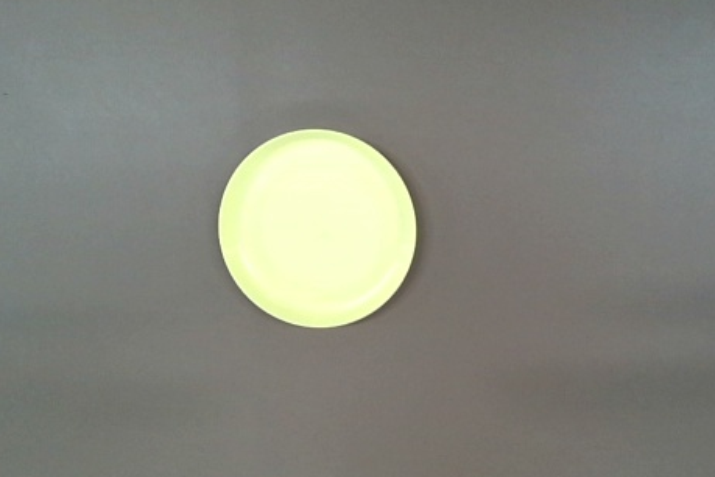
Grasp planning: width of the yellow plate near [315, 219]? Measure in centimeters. 18.5 centimeters
